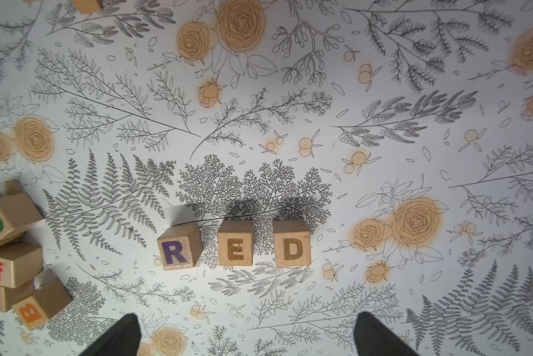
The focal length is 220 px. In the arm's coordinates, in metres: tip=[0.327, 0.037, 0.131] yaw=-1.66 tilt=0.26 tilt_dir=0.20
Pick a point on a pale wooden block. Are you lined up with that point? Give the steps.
Pale wooden block: at (235, 231)
Where the gripper would land: (254, 237)
Error right in the image: about -0.016 m
Error up in the image: about 0.006 m
Image right, in the arm's axes = (cos(yaw), sin(yaw)) = (cos(-1.66), sin(-1.66)) = (-0.089, -0.996)
Image up, in the arm's axes = (-sin(yaw), cos(yaw)) = (0.996, -0.089)
Move = error right * image right + error up * image up = -0.016 * (-0.089, -0.996) + 0.006 * (0.996, -0.089) = (0.007, 0.015) m
Target = tip + move = (0.327, 0.037) + (0.007, 0.015) = (0.334, 0.052) m
Length of the move = sqrt(0.007^2 + 0.015^2) = 0.017 m
Lined up (within 0.02 m)? 0.017 < 0.02, so yes
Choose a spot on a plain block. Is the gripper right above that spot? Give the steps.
Plain block: at (14, 261)
Where the gripper would land: (254, 237)
Error right in the image: about -0.227 m
Error up in the image: about -0.028 m
Image right, in the arm's axes = (cos(yaw), sin(yaw)) = (cos(-1.66), sin(-1.66)) = (-0.089, -0.996)
Image up, in the arm's axes = (-sin(yaw), cos(yaw)) = (0.996, -0.089)
Move = error right * image right + error up * image up = -0.227 * (-0.089, -0.996) + (-0.028) * (0.996, -0.089) = (-0.008, 0.229) m
Target = tip + move = (0.327, 0.037) + (-0.008, 0.229) = (0.319, 0.266) m
Length of the move = sqrt((-0.008)^2 + 0.229^2) = 0.229 m
Lined up (within 0.02 m)? 0.229 >= 0.02, so no
